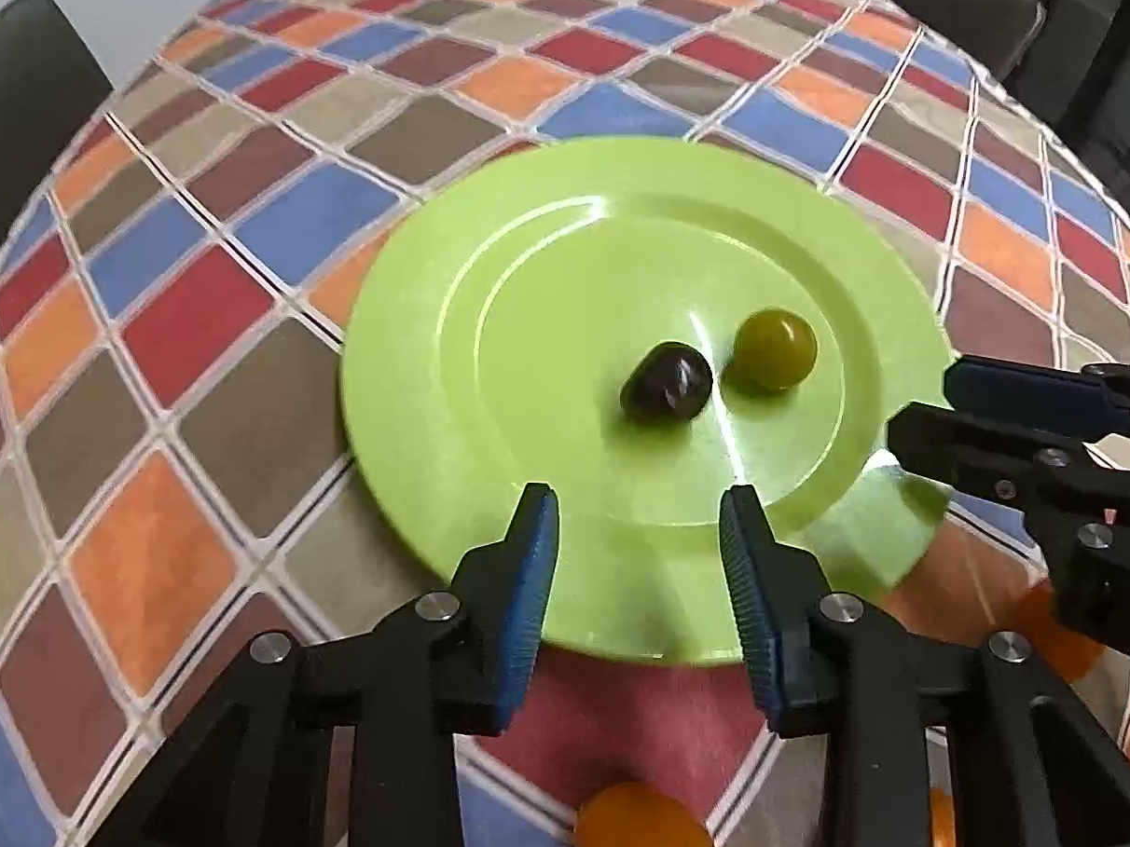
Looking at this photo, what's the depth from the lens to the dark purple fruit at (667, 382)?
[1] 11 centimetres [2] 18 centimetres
2
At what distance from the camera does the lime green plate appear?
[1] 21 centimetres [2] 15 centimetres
1
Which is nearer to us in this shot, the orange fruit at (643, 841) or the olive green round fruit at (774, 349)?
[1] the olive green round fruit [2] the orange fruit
2
